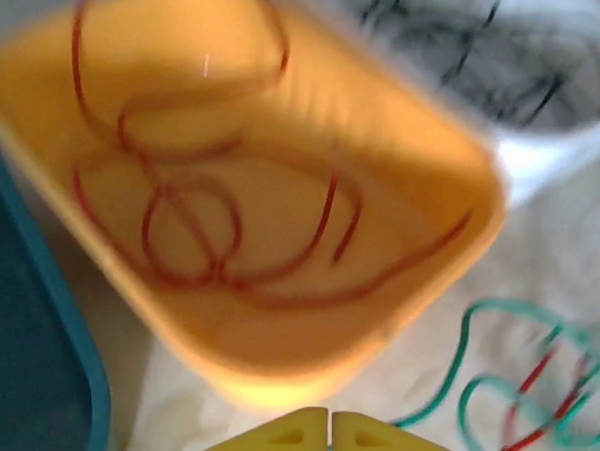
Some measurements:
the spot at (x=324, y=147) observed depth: 32.4 cm
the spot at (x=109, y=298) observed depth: 26.8 cm
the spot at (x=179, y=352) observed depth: 18.3 cm
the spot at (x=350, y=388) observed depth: 24.3 cm
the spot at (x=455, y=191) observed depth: 26.2 cm
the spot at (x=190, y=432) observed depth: 23.0 cm
